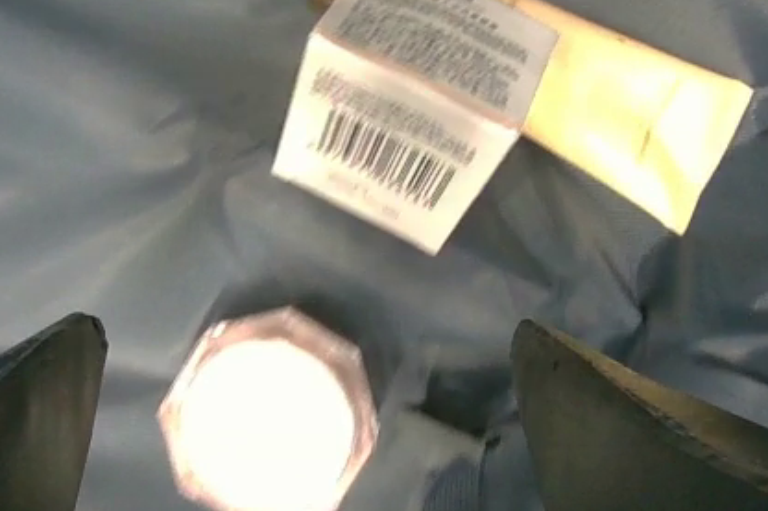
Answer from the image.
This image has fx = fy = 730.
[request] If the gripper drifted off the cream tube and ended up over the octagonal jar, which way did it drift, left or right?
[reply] Left.
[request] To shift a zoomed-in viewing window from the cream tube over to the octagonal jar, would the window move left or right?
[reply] Left.
